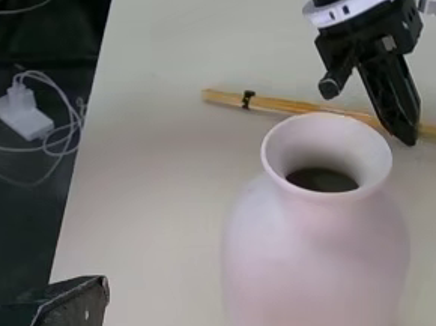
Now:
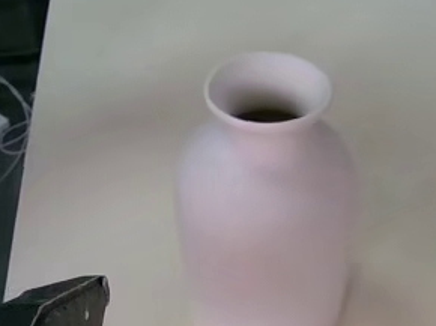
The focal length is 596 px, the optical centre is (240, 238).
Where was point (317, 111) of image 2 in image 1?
[376, 183]
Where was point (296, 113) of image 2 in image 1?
[353, 179]
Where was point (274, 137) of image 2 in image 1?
[328, 205]
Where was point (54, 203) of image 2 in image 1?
[97, 230]
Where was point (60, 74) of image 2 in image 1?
[112, 97]
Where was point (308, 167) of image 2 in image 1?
[360, 236]
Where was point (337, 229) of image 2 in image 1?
[383, 297]
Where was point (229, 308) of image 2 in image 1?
out of view
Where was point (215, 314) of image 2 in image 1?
out of view
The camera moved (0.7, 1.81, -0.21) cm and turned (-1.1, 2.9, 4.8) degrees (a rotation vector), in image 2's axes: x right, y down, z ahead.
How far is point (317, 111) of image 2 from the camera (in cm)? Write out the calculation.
In image 1: (376, 183)
Lens distortion: small
With the camera's turn undone = (376, 183) rotated by (1.1, -2.9, -4.8) degrees = (339, 162)
Parallax in y = 162 - 111 = 51 px
Pixels from centre = 162 - 238 = -76 px
Depth = (focal length * move down - pixels from centre * move ahead) / parallax = (596 * 1.81 - (-76) * (-0.21)) / 51 = (1078.76 - 15.96) / 51 = 1062.8 / 51 = 20.8 cm
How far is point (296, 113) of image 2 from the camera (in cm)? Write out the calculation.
In image 1: (353, 179)
Lens distortion: small
With the camera's turn undone = (353, 179) rotated by (1.1, -2.9, -4.8) degrees = (317, 160)
Parallax in y = 160 - 113 = 47 px
Pixels from centre = 160 - 238 = -78 px
Depth = (focal length * move down - pixels from centre * move ahead) / parallax = (596 * 1.81 - (-78) * (-0.21)) / 47 = (1078.76 - 16.38) / 47 = 1062.38 / 47 = 22.6 cm
